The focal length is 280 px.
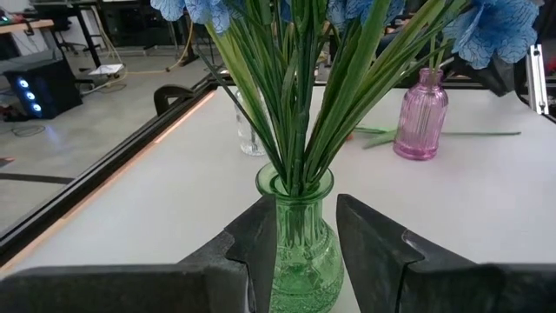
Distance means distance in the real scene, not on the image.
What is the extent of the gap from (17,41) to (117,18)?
5.287 feet

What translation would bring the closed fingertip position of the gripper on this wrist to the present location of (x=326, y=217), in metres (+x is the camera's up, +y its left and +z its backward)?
(-0.051, -0.045, -0.230)

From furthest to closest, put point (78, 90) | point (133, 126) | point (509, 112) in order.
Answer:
point (78, 90), point (133, 126), point (509, 112)

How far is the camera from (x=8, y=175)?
2.032m

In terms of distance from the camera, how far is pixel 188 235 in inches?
12.84

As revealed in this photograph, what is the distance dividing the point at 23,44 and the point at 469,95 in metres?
4.074

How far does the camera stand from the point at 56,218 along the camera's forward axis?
0.357 m

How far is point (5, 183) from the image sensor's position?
195.3 centimetres

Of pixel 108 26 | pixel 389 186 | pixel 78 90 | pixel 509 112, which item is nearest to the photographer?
pixel 389 186

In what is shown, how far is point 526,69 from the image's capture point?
0.586 metres

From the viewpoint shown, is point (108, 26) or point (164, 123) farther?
point (108, 26)

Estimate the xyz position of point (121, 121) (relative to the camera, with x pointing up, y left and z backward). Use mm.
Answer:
(375, 1574, -2759)

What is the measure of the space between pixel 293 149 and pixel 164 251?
0.229 metres

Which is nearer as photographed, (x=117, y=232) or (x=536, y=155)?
(x=117, y=232)

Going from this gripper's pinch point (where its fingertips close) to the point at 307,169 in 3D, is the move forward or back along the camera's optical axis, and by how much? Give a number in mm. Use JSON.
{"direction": "forward", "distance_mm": 52}

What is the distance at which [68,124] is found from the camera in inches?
108.39

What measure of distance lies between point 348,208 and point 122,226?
0.340 meters

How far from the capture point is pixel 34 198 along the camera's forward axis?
179.8 centimetres

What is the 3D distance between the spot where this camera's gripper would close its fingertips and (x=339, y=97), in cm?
5.7

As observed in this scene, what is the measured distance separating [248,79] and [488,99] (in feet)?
2.167

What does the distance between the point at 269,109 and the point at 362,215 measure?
0.088 meters

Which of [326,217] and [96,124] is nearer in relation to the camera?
[326,217]

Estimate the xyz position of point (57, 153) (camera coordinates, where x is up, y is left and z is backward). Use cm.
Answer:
(4.8, 182.3, -227.6)

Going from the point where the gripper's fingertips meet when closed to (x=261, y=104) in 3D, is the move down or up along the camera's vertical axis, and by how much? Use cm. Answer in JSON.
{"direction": "up", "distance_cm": 5.0}

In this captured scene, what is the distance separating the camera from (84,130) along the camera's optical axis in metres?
2.621

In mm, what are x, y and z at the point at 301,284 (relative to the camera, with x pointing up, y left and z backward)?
(-87, -14, -194)

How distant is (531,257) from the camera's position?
0.911ft
